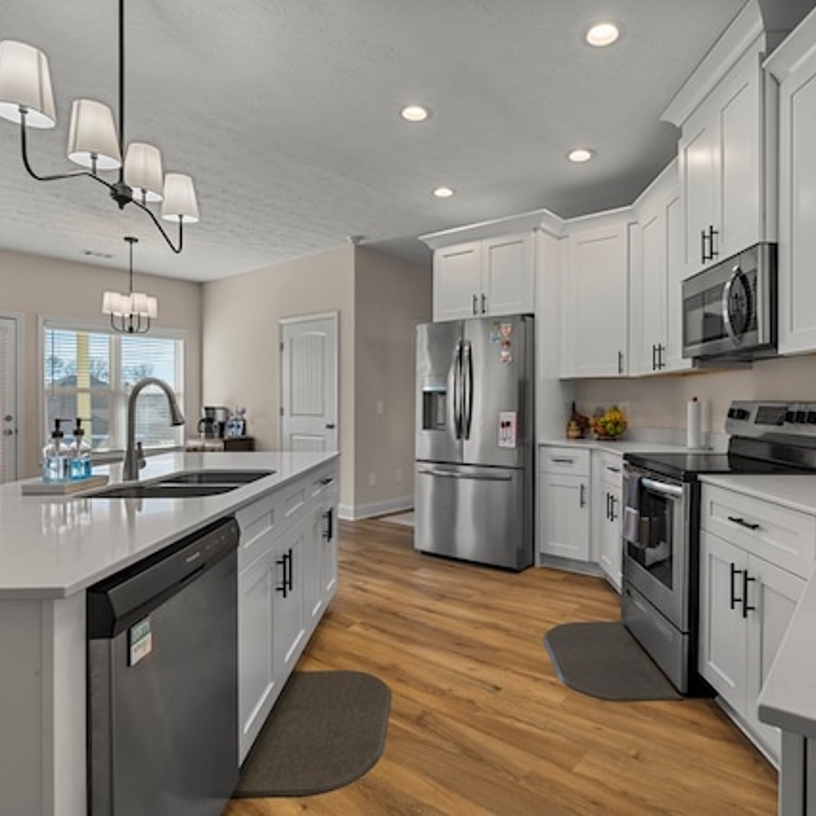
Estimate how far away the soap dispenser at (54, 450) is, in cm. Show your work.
Edge pixels: (56, 418), (56, 482)
Physical span ≈ 21.3 cm
Span in pixels = 482 - 418 = 64 px
Focal length ≈ 580 px
Depth = focal length · physical span / span in pixels = 580 · 21.3 / 64 = 193.0 cm
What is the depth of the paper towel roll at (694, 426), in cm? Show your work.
Edge pixels: (693, 396), (695, 449)
Physical span ≈ 32.4 cm
Span in pixels = √((695 - 693)² + (449 - 396)²) = 53 px
Depth = focal length · physical span / span in pixels = 580 · 32.4 / 53 = 354.6 cm
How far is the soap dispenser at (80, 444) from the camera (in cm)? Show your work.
Edge pixels: (81, 418), (81, 479)
Physical span ≈ 21.1 cm
Span in pixels = 479 - 418 = 61 px
Depth = focal length · physical span / span in pixels = 580 · 21.1 / 61 = 200.6 cm
